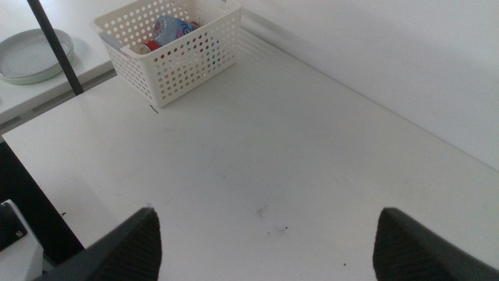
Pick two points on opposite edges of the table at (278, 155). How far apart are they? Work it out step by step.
True size: about 86.7 cm
Edge pixels: (17, 155), (467, 155)
Apparent size = 467 - 17 = 450 px
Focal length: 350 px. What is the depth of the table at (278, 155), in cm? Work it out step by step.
Distance = focal length * true size / apparent size = 350 * 86.7 / 450 = 67.4 cm
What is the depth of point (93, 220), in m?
0.590
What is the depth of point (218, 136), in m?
0.708
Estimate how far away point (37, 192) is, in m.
0.624
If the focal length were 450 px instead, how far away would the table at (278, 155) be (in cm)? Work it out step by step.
Distance = focal length * true size / apparent size = 450 * 86.7 / 450 = 86.7 cm
